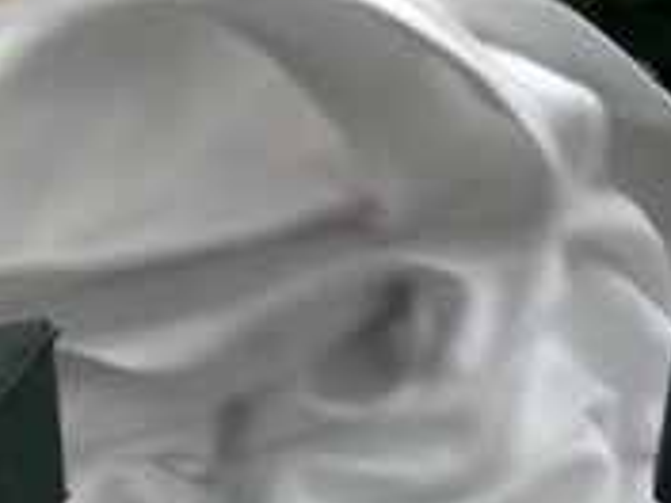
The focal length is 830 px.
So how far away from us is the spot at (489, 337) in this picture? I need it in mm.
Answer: 113mm
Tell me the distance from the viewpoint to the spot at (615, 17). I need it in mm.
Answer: 176mm
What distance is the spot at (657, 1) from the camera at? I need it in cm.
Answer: 17.2cm
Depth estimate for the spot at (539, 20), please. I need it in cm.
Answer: 15.0cm
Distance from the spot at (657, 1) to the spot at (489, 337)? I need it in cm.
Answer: 9.4cm
